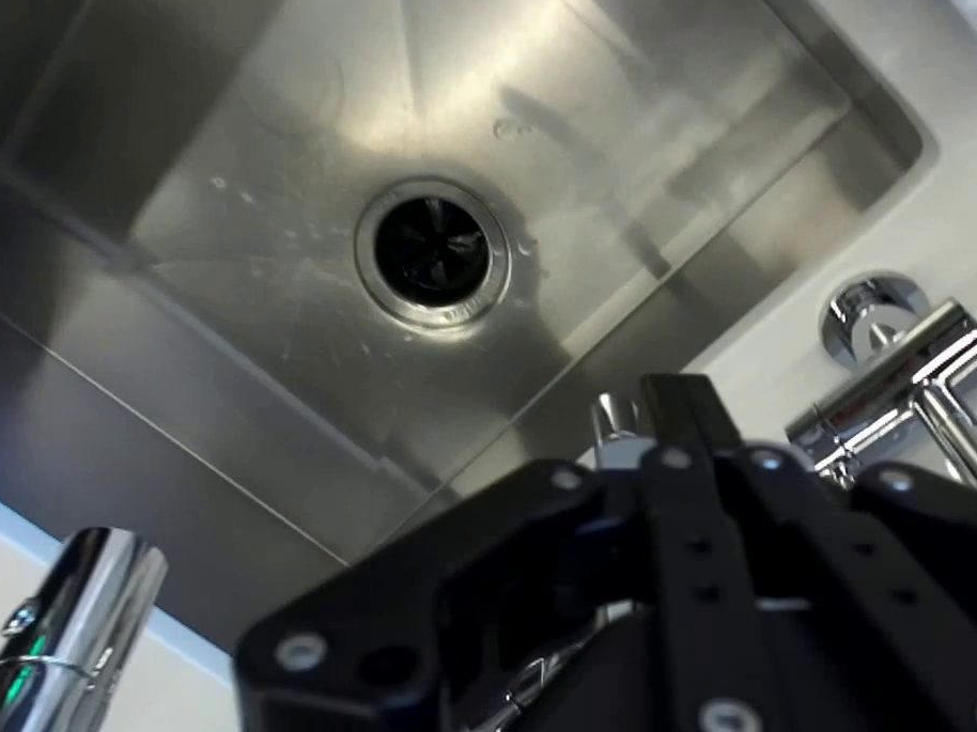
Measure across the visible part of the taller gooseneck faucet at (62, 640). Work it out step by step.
True size ≈ 3.0 cm
Opposite edges: (11, 616), (123, 669)
Apparent size = √((123 - 11)² + (669 - 616)²) = 124 px
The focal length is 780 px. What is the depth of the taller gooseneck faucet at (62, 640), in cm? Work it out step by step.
Distance from the camera = focal length × true size / apparent size = 780 × 3.0 / 124 = 18.9 cm
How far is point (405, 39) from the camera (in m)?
0.523
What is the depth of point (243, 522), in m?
0.684
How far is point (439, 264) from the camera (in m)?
0.596
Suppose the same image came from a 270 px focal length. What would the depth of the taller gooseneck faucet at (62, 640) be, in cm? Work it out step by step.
Distance from the camera = focal length × true size / apparent size = 270 × 3.0 / 124 = 6.5 cm
